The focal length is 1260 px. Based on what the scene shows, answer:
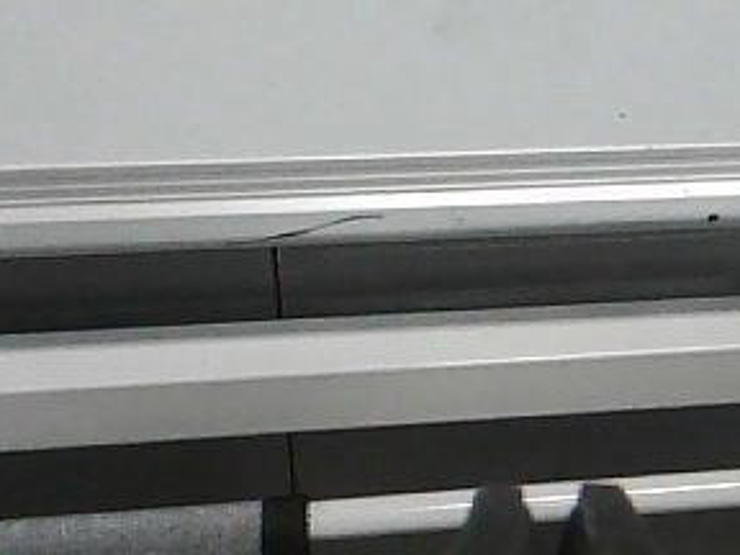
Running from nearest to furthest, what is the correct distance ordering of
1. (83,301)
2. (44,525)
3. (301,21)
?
(301,21)
(83,301)
(44,525)

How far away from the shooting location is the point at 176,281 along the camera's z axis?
0.291 metres

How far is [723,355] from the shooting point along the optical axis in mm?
302

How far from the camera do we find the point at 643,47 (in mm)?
253

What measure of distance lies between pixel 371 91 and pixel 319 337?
7.1 centimetres

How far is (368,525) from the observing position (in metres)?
0.339

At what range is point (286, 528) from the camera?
33.6 cm

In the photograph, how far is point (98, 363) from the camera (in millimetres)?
303

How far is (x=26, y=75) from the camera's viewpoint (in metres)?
0.255

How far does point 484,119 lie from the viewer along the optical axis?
0.865ft

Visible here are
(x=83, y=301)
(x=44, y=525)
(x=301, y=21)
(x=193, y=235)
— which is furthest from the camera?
(x=44, y=525)

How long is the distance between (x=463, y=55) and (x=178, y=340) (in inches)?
3.96

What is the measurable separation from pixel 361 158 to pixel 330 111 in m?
0.013

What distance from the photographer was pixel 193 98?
0.850ft

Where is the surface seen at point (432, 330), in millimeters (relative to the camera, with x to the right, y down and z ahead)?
(15, 13, 306)

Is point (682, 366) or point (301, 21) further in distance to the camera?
point (682, 366)

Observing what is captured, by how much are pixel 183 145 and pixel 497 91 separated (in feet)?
0.213

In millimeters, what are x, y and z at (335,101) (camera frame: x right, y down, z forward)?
(-7, -36, 260)

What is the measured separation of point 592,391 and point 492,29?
10.1 cm

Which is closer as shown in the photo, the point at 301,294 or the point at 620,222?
the point at 620,222

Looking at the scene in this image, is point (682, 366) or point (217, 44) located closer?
point (217, 44)

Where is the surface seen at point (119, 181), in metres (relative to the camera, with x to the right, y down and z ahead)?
(-0.051, -0.020, 0.271)
